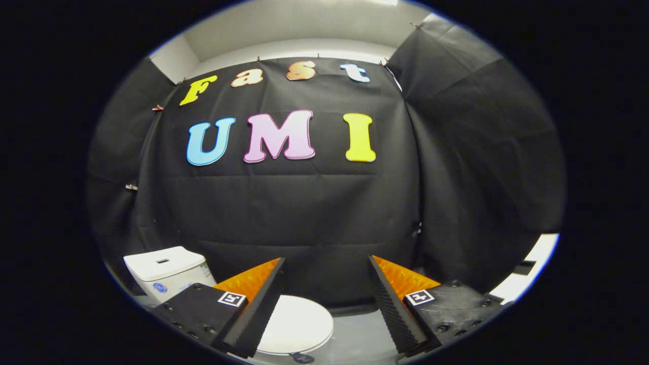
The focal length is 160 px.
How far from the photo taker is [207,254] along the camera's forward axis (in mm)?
609

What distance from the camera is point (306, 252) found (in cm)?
67.9

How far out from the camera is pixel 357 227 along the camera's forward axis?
712 mm

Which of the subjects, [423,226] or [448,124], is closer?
[448,124]

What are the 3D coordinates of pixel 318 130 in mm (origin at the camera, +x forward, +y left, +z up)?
(753, 51, 307)

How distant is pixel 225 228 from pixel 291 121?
2.253 ft

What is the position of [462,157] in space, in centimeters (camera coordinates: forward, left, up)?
(48.7, -54.1, 12.9)

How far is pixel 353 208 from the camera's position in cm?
72.6

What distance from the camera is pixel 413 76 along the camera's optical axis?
630 mm

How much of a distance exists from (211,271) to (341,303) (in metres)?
0.75

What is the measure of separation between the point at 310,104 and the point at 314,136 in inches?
8.76

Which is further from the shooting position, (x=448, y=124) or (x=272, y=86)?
(x=272, y=86)

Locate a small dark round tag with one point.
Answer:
(303, 358)

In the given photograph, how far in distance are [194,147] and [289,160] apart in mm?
592

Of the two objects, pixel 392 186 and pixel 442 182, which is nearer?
pixel 442 182

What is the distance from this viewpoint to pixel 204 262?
464 millimetres

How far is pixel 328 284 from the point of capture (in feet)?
2.13

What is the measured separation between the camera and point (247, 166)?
69.9 centimetres
